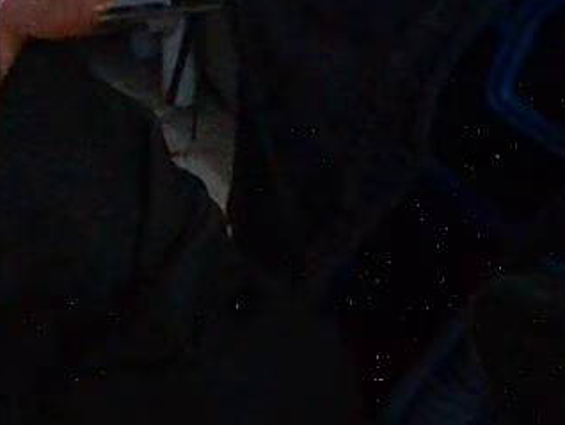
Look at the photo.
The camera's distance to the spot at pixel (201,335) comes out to 11.6 cm.
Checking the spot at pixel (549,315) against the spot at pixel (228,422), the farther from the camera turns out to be the spot at pixel (228,422).
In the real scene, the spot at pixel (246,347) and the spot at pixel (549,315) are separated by 5.1 cm, point to point.
